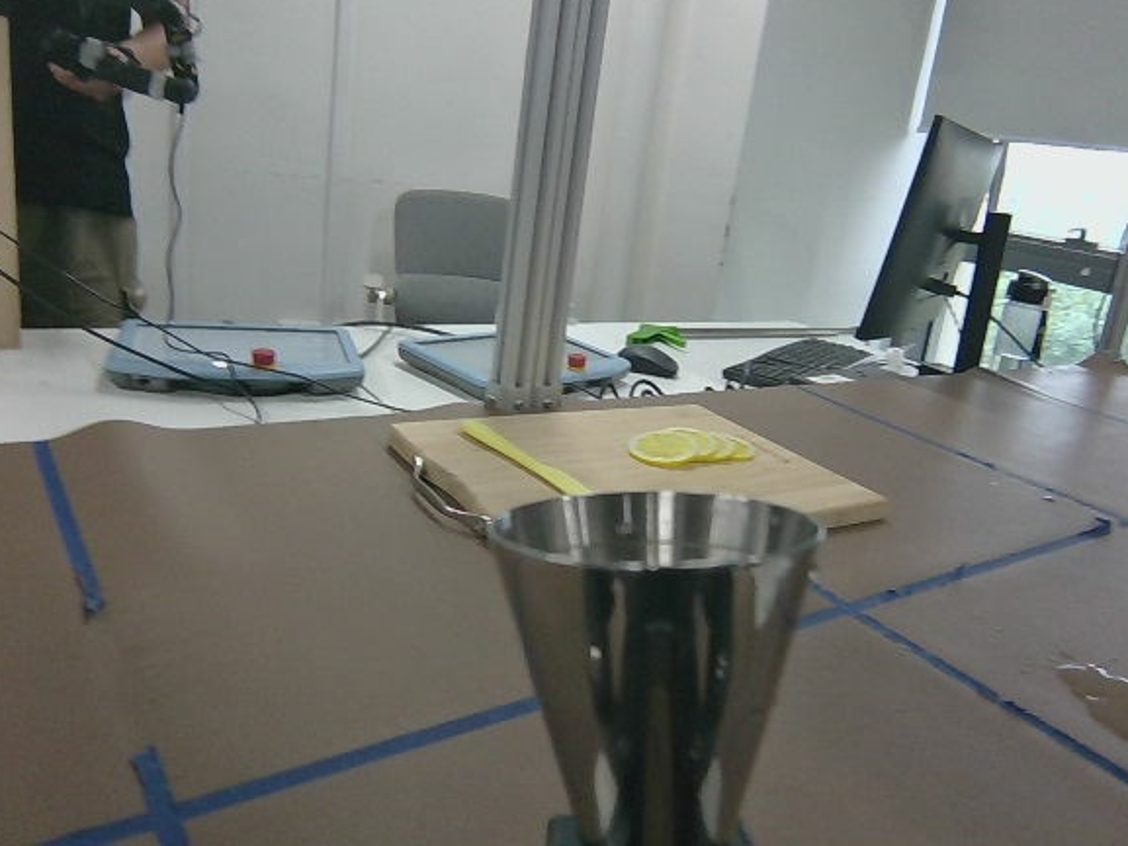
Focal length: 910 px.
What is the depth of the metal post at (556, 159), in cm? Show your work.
Physical size ≈ 5.8 cm
Opposite edges: (516, 154), (586, 163)
Apparent size = sqrt((586 - 516)^2 + (163 - 154)^2) = 71 px
Depth = focal length * physical size / apparent size = 910 * 5.8 / 71 = 74.3 cm
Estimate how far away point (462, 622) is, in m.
0.48
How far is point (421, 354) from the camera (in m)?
0.94
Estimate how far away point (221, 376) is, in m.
0.91
